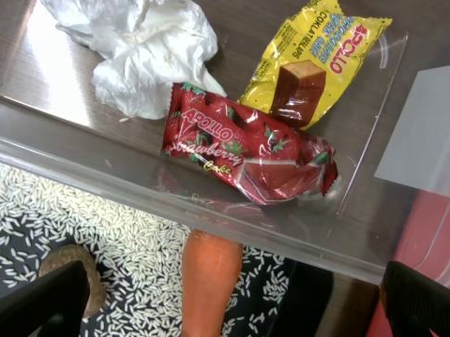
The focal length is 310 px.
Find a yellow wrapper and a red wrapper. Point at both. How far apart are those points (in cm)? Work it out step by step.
Yellow wrapper: pixel (323, 41), depth ~ 18.6 cm
Red wrapper: pixel (265, 157), depth ~ 18.7 cm
Difference across the image ~ 8.0 cm
Depth difference = 18.7 - 18.6 = 0.1 cm
Total distance = sqrt(difference across the image**2 + depth difference**2) = sqrt(8.0**2 + 0.1**2) = 8.0 cm
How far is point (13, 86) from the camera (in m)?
0.189
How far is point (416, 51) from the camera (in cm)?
22.2
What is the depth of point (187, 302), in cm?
19.7
